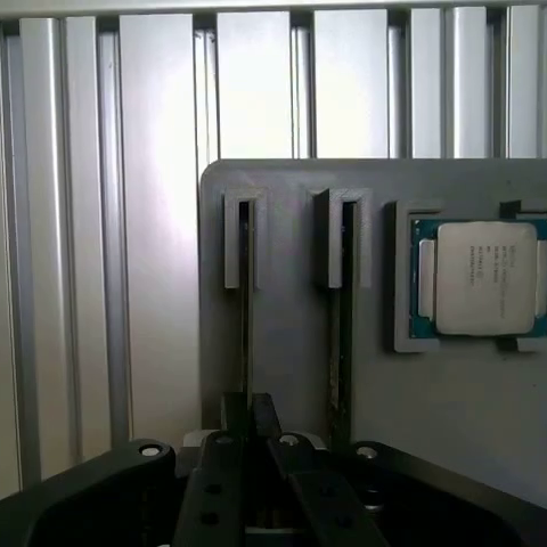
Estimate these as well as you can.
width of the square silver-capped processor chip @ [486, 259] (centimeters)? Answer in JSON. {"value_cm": 3.7}
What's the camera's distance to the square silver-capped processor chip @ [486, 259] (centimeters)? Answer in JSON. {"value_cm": 16.4}
